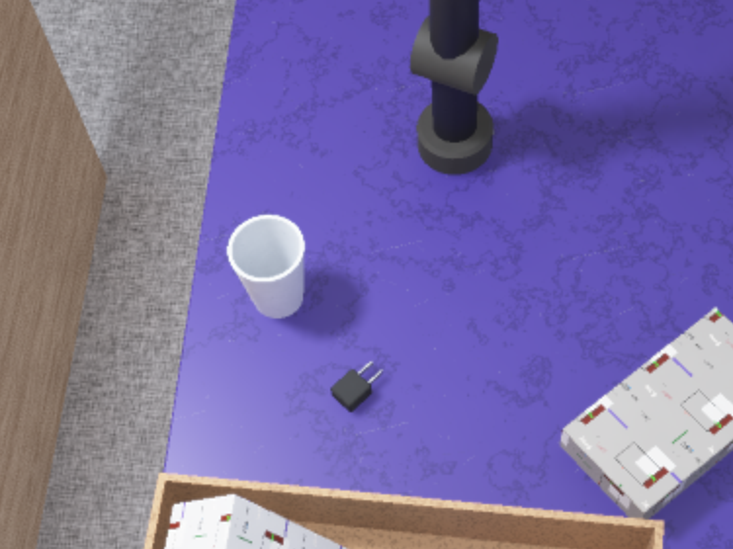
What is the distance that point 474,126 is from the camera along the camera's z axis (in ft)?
4.055

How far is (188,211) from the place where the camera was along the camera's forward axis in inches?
81.38

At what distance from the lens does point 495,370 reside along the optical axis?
3.819ft

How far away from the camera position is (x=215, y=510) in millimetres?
950

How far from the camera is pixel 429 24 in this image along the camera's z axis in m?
1.147

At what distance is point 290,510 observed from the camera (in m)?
1.081

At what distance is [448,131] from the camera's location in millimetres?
1229

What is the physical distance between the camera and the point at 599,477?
1091mm

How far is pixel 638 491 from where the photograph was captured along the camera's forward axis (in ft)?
3.483

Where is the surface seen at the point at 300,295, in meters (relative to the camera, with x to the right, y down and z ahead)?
(-0.060, 0.020, 1.190)

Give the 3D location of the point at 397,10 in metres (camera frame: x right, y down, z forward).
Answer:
(0.031, -0.268, 1.369)
